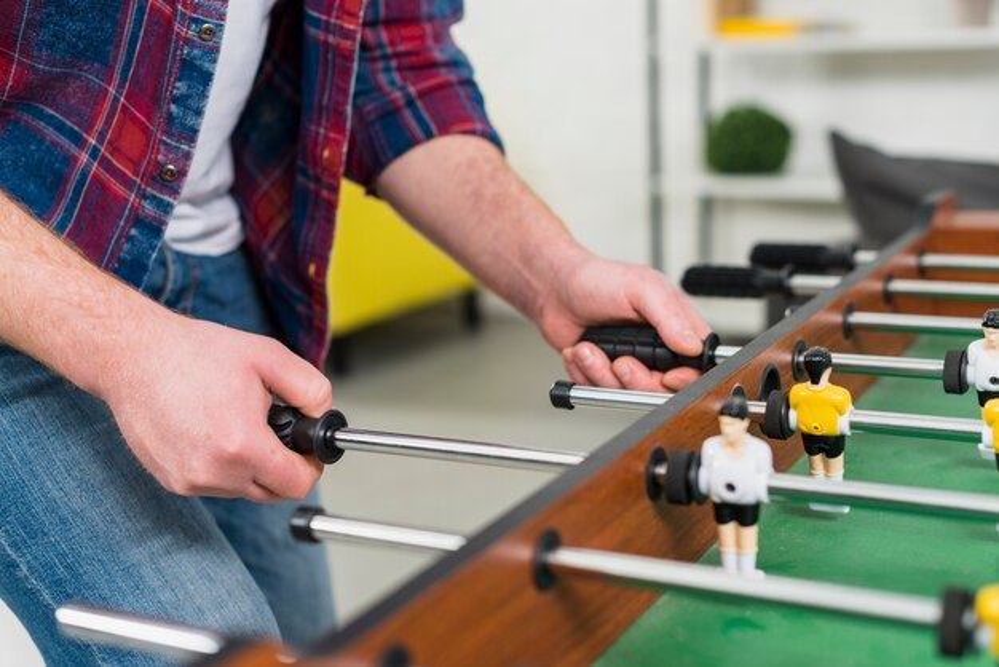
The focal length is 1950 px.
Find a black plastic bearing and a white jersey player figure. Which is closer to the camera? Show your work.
Black plastic bearing: at (955, 623), depth: about 93.4 cm
White jersey player figure: at (736, 485), depth: about 108.5 cm
Comparison: 93.4 < 108.5
Closer: black plastic bearing
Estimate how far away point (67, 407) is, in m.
1.335
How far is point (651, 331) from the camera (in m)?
1.435
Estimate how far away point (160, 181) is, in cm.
144.8
